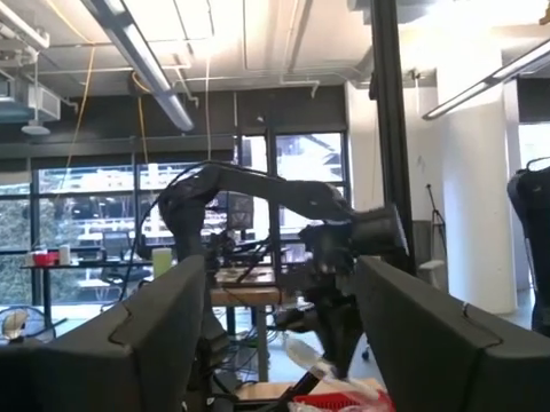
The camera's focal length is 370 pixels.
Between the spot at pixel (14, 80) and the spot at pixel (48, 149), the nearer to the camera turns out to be the spot at pixel (14, 80).
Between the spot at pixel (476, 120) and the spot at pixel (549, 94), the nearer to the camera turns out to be the spot at pixel (476, 120).
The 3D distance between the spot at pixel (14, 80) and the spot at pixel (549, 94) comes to 20.5 ft.
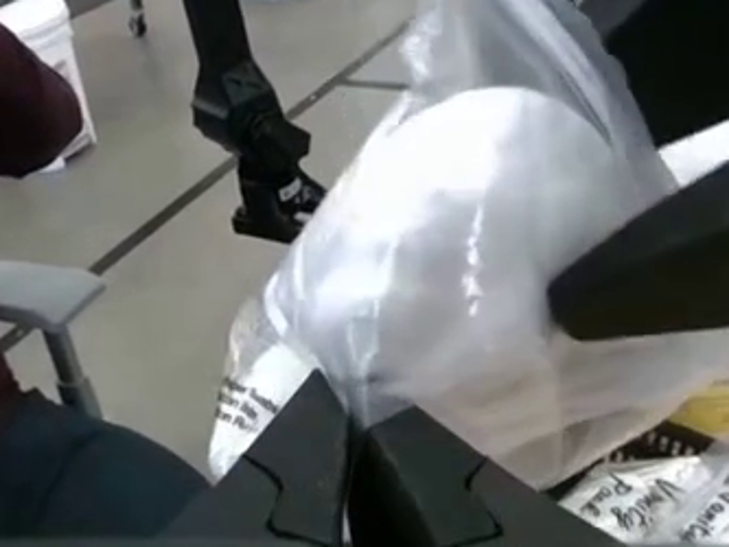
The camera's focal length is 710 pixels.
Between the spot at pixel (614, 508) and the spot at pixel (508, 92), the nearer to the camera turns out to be the spot at pixel (508, 92).
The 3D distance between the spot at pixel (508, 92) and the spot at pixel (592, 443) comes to 0.2 ft.
